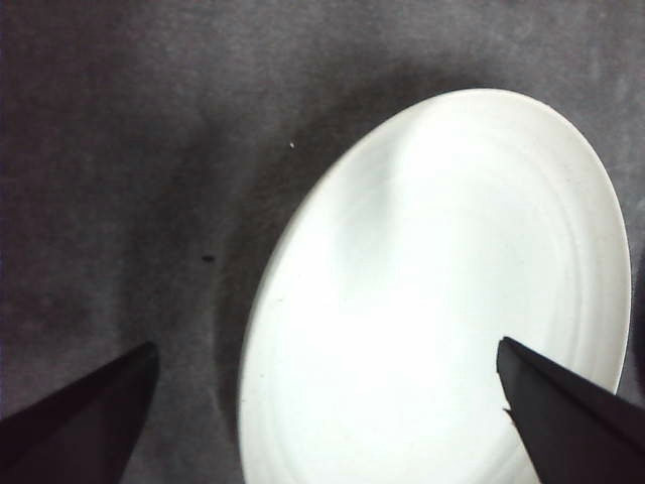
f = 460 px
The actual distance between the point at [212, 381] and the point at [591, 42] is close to 24.4 centimetres.
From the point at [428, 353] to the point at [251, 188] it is 10.6 centimetres.
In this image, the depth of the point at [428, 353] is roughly 19.9 centimetres.
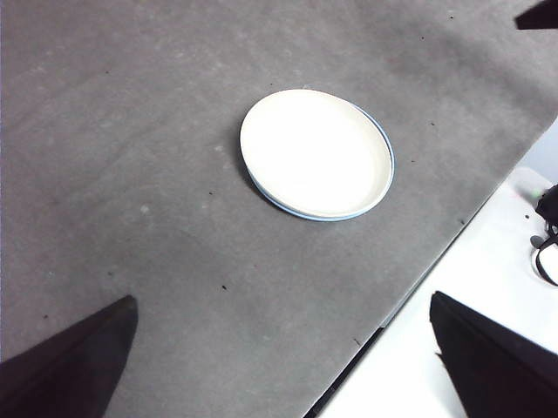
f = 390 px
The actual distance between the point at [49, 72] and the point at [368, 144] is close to 45.0 centimetres.
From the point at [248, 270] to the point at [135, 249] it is 12.9 centimetres.
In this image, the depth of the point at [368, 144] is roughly 54.5 centimetres.
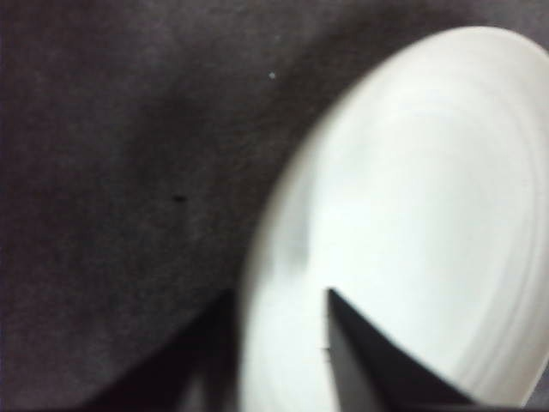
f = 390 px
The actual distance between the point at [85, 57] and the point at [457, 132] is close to 12.6 centimetres.
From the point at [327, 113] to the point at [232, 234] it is 5.4 centimetres.
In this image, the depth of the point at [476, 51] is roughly 14.4 centimetres.
